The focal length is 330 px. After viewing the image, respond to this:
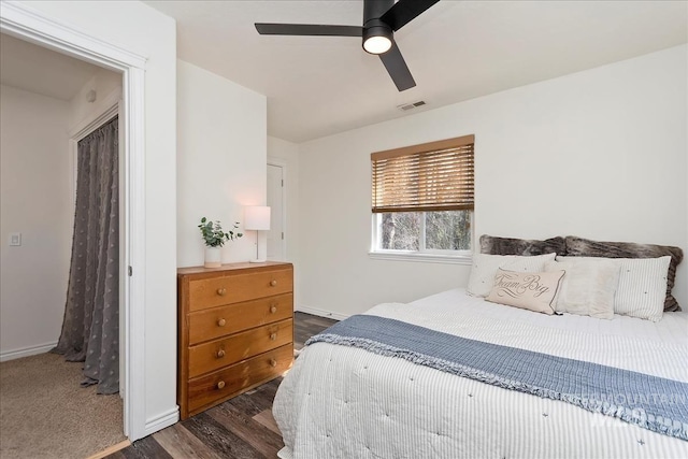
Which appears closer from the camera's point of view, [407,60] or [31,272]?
[407,60]

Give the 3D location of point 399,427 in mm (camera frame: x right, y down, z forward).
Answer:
(203, 724, 1207)

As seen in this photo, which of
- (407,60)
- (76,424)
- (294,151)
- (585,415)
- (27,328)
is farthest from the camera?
(294,151)

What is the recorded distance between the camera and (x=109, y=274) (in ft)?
7.59

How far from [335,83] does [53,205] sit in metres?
3.02

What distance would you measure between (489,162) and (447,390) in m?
2.56

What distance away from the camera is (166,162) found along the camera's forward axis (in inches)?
79.2

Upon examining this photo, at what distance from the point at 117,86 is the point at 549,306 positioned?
334 centimetres

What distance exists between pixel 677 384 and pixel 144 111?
8.69 feet

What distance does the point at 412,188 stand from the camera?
3.71m

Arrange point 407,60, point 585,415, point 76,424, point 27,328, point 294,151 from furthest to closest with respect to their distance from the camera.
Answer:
point 294,151 > point 27,328 > point 407,60 > point 76,424 > point 585,415

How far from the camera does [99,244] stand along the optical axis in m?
2.65

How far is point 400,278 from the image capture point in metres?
3.78

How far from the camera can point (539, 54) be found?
2.40m

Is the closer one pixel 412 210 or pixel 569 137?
pixel 569 137

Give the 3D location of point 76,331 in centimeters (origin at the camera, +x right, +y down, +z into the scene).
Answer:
(-243, 93, 300)

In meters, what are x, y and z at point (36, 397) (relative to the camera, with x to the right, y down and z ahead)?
(-2.13, 1.16, 2.28)

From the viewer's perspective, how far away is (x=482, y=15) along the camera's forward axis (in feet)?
6.46

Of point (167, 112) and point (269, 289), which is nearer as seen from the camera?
point (167, 112)

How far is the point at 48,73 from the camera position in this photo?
273 cm

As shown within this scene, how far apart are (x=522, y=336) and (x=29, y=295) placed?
13.5 feet

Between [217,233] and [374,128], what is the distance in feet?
7.74

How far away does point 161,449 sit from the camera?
70.1 inches
